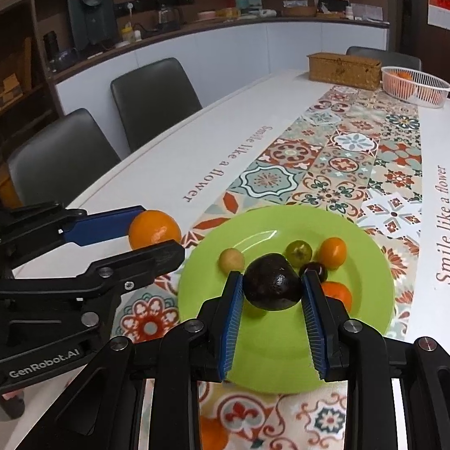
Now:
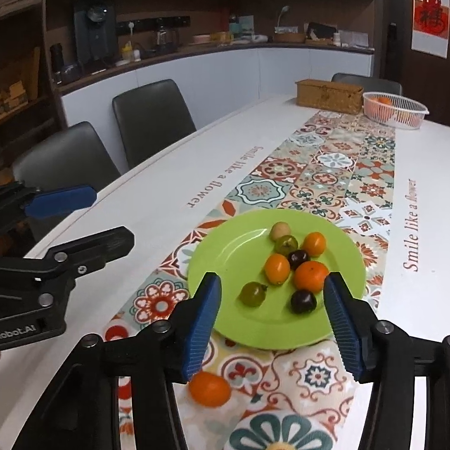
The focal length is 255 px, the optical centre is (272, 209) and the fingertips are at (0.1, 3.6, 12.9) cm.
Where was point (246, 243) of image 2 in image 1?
[250, 249]
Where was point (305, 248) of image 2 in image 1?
[321, 259]
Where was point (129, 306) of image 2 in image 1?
[116, 325]
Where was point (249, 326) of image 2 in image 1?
[251, 361]
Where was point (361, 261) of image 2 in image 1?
[388, 273]
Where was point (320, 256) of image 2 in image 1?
[340, 268]
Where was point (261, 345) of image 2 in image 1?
[266, 388]
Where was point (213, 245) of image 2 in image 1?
[210, 252]
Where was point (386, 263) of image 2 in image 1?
[417, 274]
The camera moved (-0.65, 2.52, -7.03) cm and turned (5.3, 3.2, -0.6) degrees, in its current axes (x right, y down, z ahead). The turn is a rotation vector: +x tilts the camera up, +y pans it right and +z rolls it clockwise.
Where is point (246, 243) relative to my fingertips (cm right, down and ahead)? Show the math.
In image 1: (250, 249)
Lens distortion: small
Without the rotation = (250, 249) rotated by (-5.3, -3.2, 0.6) degrees = (234, 274)
Disparity in y = 274 - 243 = 31 px
Pixels from centre = 274 - 209 = 65 px
Depth = (focal length * move down - pixels from centre * move ahead) / disparity = (255 * 2.52 - 65 * (-7.03)) / 31 = (642.6 - (-456.95)) / 31 = 1099.55 / 31 = 35.5 cm
Right of the camera = (x - centre x) * depth / focal length = (246 - 272) * 35.5 / 255 = -3.6 cm
Down from the camera = (y - centre y) * depth / focal length = (243 - 209) * 35.5 / 255 = 4.7 cm
Offset = (right, down, depth) - fingertips = (-3.6, 4.7, 35.5) - (0.1, 3.6, 12.9) = (-3.7, 1.1, 22.6) cm
Between the fingers? no
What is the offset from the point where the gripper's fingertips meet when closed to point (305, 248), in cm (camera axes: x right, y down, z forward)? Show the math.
In image 1: (321, 259)
Lens distortion: small
Without the rotation = (321, 259) rotated by (-5.3, -3.2, 0.6) degrees = (307, 284)
Disparity in y = 284 - 248 = 36 px
Pixels from centre = 284 - 209 = 75 px
Depth = (focal length * move down - pixels from centre * move ahead) / disparity = (255 * 2.52 - 75 * (-7.03)) / 36 = (642.6 - (-527.25)) / 36 = 1169.85 / 36 = 32.5 cm
Right of the camera = (x - centre x) * depth / focal length = (305 - 272) * 32.5 / 255 = 4.2 cm
Down from the camera = (y - centre y) * depth / focal length = (248 - 209) * 32.5 / 255 = 5.0 cm
Offset = (right, down, depth) - fingertips = (4.2, 5.0, 32.5) - (0.1, 3.6, 12.9) = (4.1, 1.4, 19.6) cm
Between the fingers? no
